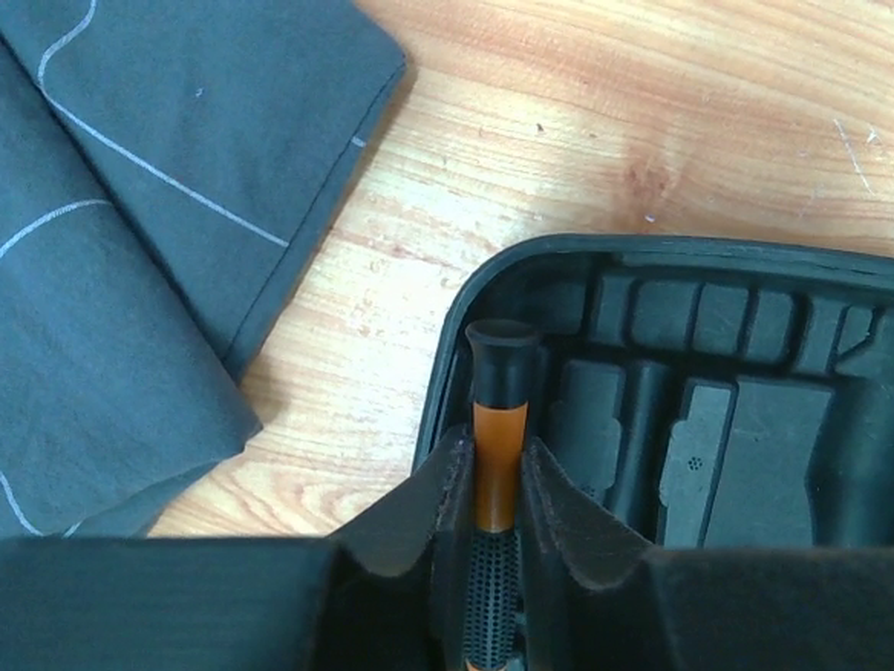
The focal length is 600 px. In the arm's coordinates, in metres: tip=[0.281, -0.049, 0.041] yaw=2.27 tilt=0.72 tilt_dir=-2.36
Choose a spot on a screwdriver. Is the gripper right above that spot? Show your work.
Screwdriver: pixel (501, 343)
Going straight down, the gripper lands at: (496, 447)
Gap right in the image ≈ 0.003 m
Gap up in the image ≈ 0.028 m
Image right, in the arm's axes = (cos(yaw), sin(yaw)) = (cos(2.27), sin(2.27)) = (-0.644, 0.765)
Image up, in the arm's axes = (-sin(yaw), cos(yaw)) = (-0.765, -0.644)
Move = gap right × image right + gap up × image up = 0.003 × (-0.644, 0.765) + 0.028 × (-0.765, -0.644) = (-0.023, -0.016) m
New position = tip + move = (0.281, -0.049) + (-0.023, -0.016) = (0.258, -0.065) m
Distance to move = √((-0.023)² + (-0.016)²) = 0.028 m
Lined up (within 0.02 m)? 0.028 ≥ 0.02, so no
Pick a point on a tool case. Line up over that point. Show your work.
Tool case: pixel (750, 504)
Going straight down, the gripper lands at: (496, 447)
Gap right in the image ≈ 0.067 m
Gap up in the image ≈ -0.016 m
Image right, in the arm's axes = (cos(yaw), sin(yaw)) = (cos(2.27), sin(2.27)) = (-0.644, 0.765)
Image up, in the arm's axes = (-sin(yaw), cos(yaw)) = (-0.765, -0.644)
Move = gap right × image right + gap up × image up = 0.067 × (-0.644, 0.765) + (-0.016) × (-0.765, -0.644) = (-0.031, 0.062) m
New position = tip + move = (0.281, -0.049) + (-0.031, 0.062) = (0.250, 0.013) m
Distance to move = √((-0.031)² + 0.062²) = 0.069 m
Already lined up (within 0.02 m)? 0.069 ≥ 0.02, so no
